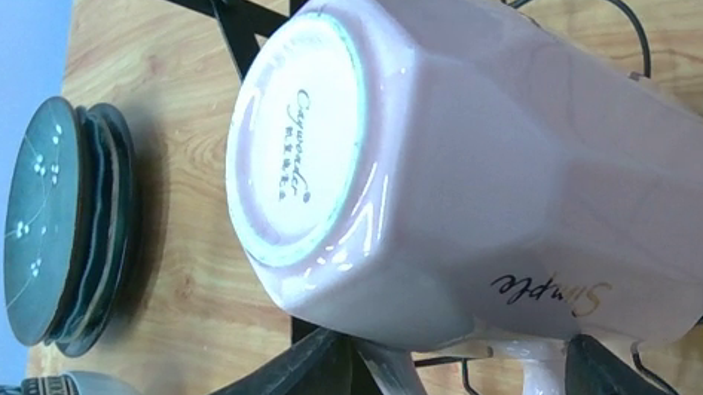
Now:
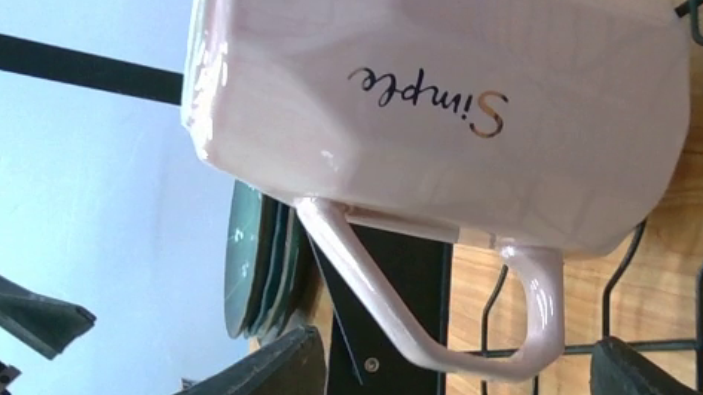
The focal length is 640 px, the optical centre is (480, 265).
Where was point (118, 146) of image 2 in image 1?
out of view
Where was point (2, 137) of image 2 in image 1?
out of view
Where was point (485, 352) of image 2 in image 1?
hidden
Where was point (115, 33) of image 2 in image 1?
out of view
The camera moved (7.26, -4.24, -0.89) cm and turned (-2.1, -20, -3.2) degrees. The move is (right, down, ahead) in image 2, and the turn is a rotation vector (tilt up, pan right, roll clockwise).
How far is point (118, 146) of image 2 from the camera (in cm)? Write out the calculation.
Same point in image 1: out of view, so can't triangulate
Depth ≈ 83.0 cm
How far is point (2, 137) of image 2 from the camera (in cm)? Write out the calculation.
Same point in image 1: out of view, so can't triangulate
Depth ≈ 77.4 cm
